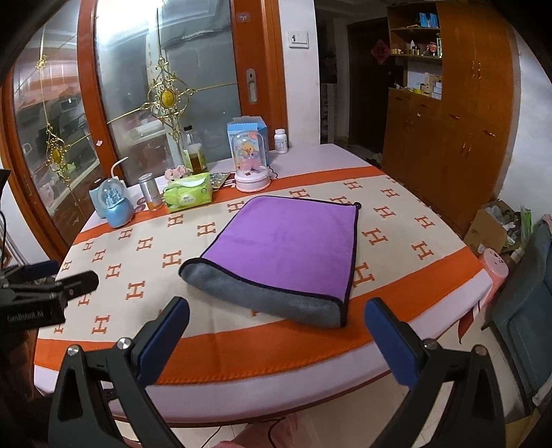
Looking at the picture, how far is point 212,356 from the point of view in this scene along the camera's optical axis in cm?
26.4

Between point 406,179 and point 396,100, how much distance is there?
2.875 ft

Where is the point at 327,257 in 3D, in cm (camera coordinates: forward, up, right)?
(39.0, -4.0, 9.6)

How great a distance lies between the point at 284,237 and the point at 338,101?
332.2 centimetres

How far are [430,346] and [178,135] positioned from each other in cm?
98.3

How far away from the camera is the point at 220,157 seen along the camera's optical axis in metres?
0.903

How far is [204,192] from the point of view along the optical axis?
54.4cm

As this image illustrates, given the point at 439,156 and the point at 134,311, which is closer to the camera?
the point at 134,311

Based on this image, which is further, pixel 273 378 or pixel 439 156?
pixel 439 156

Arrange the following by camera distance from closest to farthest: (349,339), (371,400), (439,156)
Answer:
(349,339)
(371,400)
(439,156)

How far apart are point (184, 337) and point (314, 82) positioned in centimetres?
99.9

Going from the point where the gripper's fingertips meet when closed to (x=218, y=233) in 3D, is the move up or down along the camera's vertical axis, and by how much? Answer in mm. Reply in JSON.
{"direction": "up", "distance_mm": 44}

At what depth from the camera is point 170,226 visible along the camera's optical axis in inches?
20.21

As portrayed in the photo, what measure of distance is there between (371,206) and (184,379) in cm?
55.3

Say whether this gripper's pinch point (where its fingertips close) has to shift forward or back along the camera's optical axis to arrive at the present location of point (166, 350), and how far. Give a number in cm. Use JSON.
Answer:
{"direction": "back", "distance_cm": 4.6}

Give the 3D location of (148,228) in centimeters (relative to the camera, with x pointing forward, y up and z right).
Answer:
(51.3, 2.3, -35.8)

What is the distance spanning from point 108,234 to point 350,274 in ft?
2.243

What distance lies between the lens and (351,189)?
0.585 metres

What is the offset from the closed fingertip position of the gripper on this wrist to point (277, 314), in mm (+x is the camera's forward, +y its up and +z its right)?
(180, -83, 0)

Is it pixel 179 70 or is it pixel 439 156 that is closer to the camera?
pixel 179 70

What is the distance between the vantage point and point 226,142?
864mm

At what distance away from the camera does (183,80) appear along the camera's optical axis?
618 mm

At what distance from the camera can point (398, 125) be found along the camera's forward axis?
1.724m

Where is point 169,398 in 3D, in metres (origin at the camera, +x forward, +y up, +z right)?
(0.208, -0.232, -0.154)

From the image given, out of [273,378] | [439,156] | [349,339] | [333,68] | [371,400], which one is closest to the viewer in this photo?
[273,378]

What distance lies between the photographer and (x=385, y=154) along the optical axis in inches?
81.34

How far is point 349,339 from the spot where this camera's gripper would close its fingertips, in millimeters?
209
